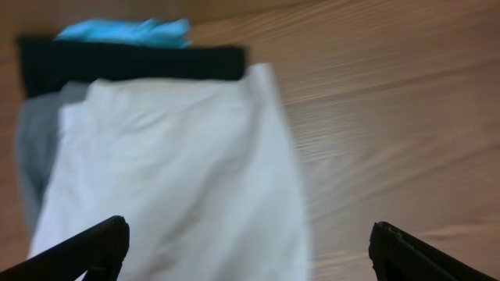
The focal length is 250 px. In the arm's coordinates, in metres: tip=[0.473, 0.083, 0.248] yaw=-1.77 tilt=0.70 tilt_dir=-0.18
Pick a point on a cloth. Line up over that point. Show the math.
Cloth: at (176, 161)
Spot straight below the gripper: (253, 213)
Gap right in the picture ≈ -0.094 m
Gap up in the picture ≈ 0.060 m
Picture right, in the arm's axes = (cos(yaw), sin(yaw)) = (cos(-1.77), sin(-1.77)) = (-0.198, -0.980)
Picture up, in the arm's axes = (-sin(yaw), cos(yaw)) = (0.980, -0.198)
Move = gap right × picture right + gap up × picture up = -0.094 × (-0.198, -0.980) + 0.060 × (0.980, -0.198) = (0.077, 0.080) m
Target = tip + move = (0.473, 0.083) + (0.077, 0.080) = (0.550, 0.163) m
Length of the move = √(0.077² + 0.080²) = 0.111 m
Already lined up (within 0.02 m)? 0.111 ≥ 0.02, so no
